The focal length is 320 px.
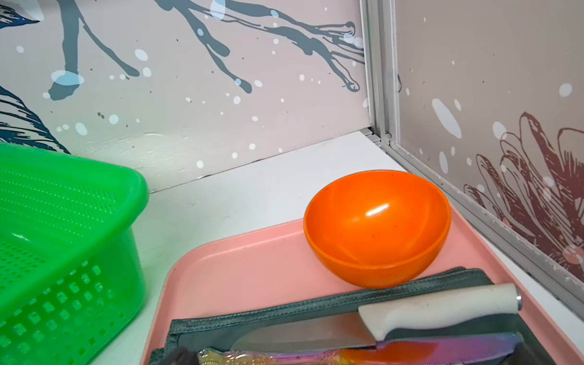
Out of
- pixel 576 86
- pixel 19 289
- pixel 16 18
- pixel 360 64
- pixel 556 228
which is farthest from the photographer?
pixel 360 64

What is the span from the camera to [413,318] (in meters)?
0.210

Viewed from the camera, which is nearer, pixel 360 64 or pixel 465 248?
pixel 465 248

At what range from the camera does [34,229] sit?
0.408 meters

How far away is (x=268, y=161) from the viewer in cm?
48.8

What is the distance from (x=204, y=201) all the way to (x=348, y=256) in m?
0.233

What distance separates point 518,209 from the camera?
1.031 ft

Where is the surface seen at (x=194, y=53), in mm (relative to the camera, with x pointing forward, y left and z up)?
(479, 129, 168)

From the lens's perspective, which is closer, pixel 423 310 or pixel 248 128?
pixel 423 310

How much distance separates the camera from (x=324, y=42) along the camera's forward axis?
0.511 metres

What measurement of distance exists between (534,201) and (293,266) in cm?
24.9

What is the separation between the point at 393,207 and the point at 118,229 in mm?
202

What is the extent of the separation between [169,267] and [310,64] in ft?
1.124

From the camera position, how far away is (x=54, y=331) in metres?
0.236

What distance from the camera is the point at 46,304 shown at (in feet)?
0.738

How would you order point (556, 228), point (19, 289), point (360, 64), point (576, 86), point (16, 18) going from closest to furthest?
1. point (19, 289)
2. point (576, 86)
3. point (556, 228)
4. point (16, 18)
5. point (360, 64)

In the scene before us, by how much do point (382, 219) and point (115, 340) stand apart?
0.230 metres

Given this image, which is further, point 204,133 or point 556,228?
point 204,133

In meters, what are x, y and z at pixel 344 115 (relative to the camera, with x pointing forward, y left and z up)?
(0.557, -0.096, 0.110)

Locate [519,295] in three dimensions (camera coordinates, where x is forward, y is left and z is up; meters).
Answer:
(0.194, -0.153, -0.071)

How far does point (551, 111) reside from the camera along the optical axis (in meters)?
0.248

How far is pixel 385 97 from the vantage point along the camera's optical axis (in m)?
0.520

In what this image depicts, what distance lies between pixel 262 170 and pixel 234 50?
0.557 feet
